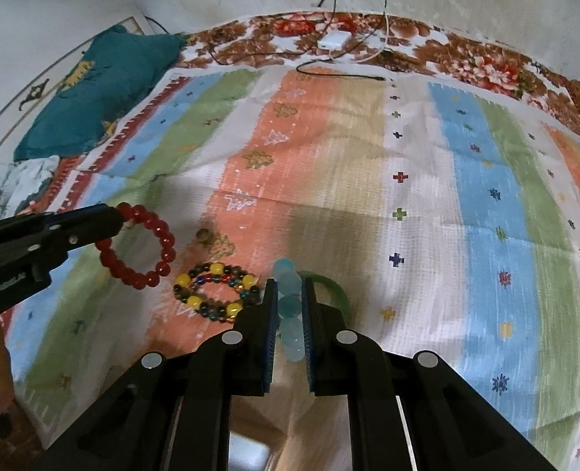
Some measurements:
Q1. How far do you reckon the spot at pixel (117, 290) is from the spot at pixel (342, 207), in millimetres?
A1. 290

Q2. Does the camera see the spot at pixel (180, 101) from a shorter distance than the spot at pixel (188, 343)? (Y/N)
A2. N

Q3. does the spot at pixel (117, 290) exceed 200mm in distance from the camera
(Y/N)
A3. Y

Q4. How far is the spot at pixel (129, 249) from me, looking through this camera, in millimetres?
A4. 294

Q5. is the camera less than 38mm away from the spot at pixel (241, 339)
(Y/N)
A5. N

